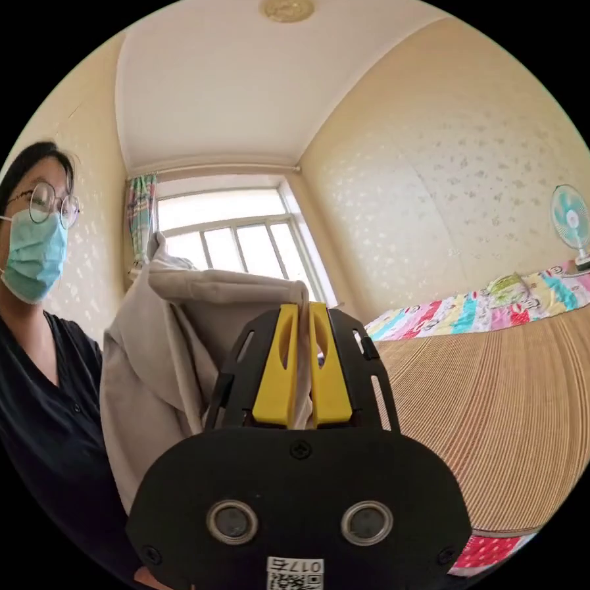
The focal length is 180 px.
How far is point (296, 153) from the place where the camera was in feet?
7.884

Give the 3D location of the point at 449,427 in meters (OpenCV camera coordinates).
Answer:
(0.398, 0.331, 0.292)

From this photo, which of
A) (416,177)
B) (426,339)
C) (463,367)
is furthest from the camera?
(416,177)

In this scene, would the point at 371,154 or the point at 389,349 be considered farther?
the point at 371,154

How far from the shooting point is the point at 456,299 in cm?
120.7

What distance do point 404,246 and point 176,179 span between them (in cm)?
287.1

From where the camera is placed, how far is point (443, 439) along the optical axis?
27.0 centimetres

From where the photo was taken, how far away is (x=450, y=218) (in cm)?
118.8

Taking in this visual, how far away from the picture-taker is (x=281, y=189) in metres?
2.686

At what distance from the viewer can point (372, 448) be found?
0.040m

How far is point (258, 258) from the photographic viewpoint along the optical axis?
91.10 inches

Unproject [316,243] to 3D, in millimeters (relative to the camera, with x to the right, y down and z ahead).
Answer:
(289, -703, 2443)

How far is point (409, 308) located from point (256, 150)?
2854 mm

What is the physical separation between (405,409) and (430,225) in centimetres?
162.4

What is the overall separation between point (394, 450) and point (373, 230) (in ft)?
7.272

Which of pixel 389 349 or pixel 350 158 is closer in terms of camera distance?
pixel 389 349

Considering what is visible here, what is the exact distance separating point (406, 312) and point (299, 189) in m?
2.234

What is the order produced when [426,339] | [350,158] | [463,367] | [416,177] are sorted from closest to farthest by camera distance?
1. [463,367]
2. [426,339]
3. [416,177]
4. [350,158]

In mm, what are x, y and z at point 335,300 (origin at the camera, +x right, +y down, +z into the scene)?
(530, 73, 2369)

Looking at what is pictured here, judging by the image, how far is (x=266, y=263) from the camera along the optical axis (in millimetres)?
2340

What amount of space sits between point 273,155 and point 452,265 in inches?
107.96

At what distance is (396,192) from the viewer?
1.540m

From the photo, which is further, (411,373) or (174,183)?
(174,183)
